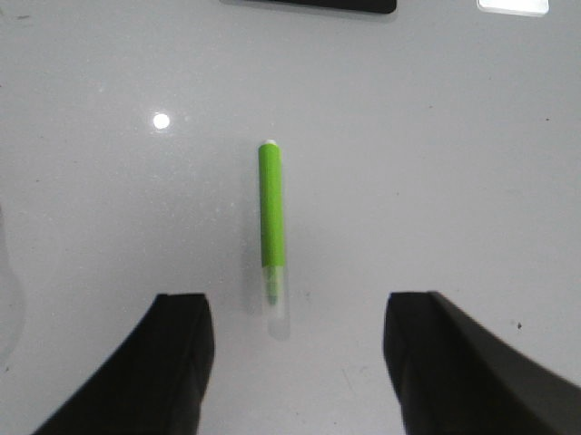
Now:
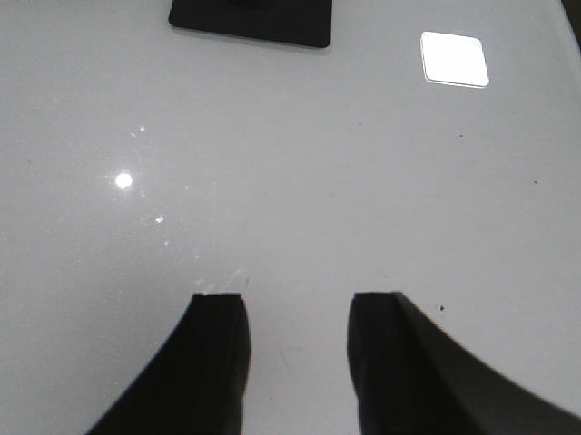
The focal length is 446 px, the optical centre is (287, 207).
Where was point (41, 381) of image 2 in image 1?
hidden
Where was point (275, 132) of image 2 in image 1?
[334, 121]
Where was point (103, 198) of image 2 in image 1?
[154, 200]
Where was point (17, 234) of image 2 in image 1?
[70, 241]
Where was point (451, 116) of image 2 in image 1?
[537, 95]
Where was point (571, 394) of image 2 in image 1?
out of view
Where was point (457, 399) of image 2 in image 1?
on the gripper
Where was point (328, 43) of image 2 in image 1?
[393, 8]
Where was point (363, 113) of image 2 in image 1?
[434, 95]
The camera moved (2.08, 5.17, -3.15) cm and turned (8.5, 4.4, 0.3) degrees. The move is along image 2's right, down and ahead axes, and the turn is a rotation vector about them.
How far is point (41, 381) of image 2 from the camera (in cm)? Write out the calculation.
In image 1: hidden, so can't triangulate
Depth by eye ~ 28.9 cm
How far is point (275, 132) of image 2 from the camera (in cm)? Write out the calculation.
In image 1: (334, 121)
Lens distortion: small
Without the rotation = (334, 121) rotated by (-8.5, -4.4, -0.3) degrees = (299, 188)
Disparity in y = 188 - 132 = 56 px
Pixels from centre = 188 - 207 = -19 px
Depth = (focal length * move down - pixels from centre * move ahead) / disparity = (446 * 5.17 - (-19) * (-3.15)) / 56 = (2305.82 - 59.85) / 56 = 2245.97 / 56 = 40.1 cm
